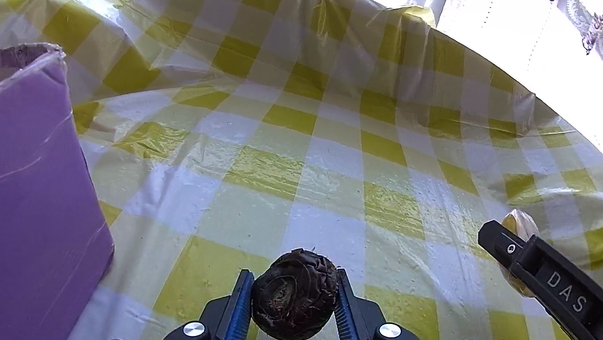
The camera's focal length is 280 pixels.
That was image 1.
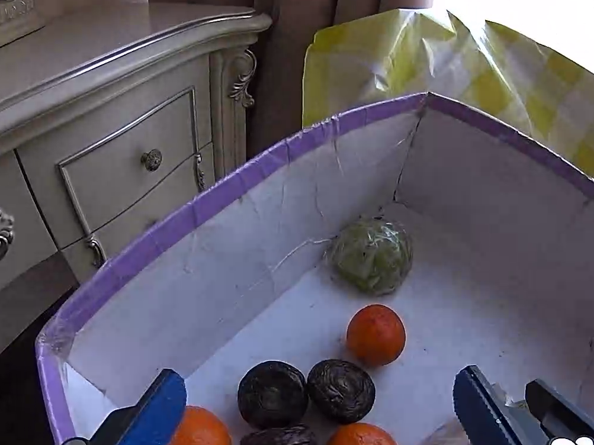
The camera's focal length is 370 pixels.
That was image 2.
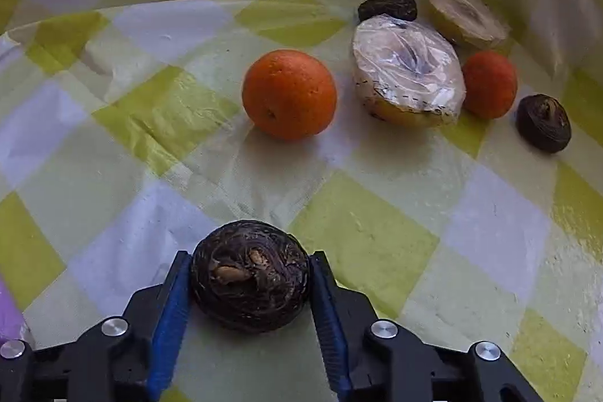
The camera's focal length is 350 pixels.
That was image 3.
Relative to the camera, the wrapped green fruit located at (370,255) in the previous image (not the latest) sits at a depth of 25.6 cm.
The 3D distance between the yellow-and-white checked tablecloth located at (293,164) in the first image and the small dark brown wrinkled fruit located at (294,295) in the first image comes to 15.9 cm.
